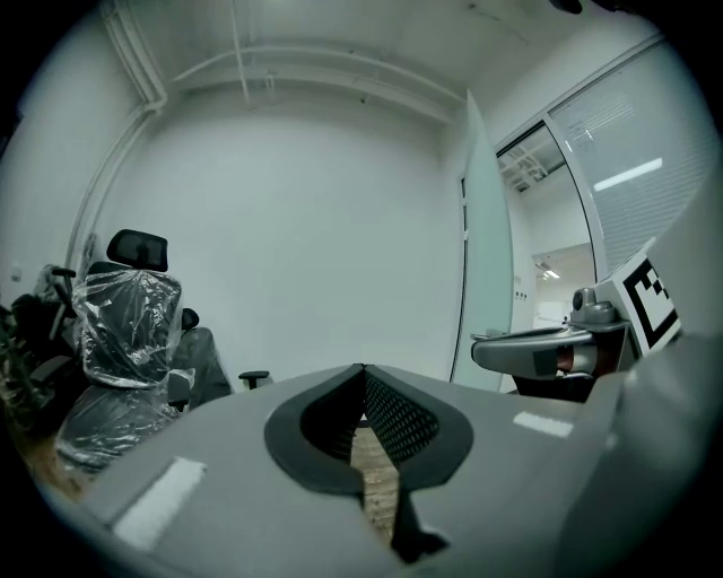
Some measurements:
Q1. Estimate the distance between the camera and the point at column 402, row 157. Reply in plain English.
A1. 1.48 m from the camera.

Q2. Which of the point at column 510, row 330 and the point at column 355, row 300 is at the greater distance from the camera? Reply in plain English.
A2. It's the point at column 355, row 300.

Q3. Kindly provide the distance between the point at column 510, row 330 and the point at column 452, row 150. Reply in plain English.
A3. That's roughly 1.91 m.

